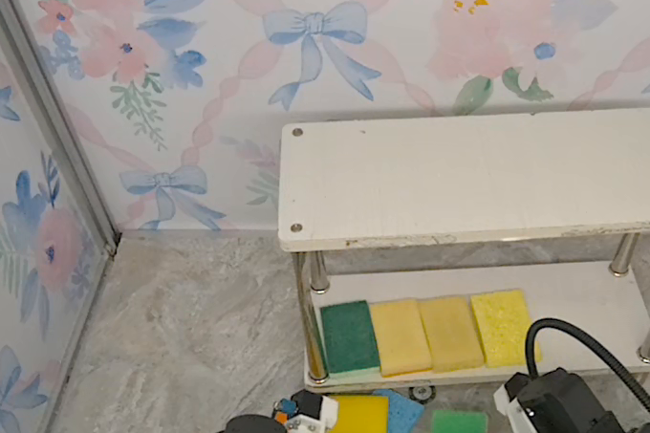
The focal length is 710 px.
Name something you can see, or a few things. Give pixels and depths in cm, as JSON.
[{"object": "dark green scouring sponge", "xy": [347, 330], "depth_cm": 99.9}, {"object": "yellow sponge", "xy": [404, 346], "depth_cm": 98.4}, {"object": "yellow sponge", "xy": [453, 343], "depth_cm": 99.0}]
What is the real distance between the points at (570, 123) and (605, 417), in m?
0.384
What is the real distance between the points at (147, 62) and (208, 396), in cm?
48.5
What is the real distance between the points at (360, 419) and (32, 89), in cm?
65.1
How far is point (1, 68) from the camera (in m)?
0.962
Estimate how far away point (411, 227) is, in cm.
75.7
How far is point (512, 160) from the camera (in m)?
0.829
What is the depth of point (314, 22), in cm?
97.8
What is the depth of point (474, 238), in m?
0.762
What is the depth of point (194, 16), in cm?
96.6
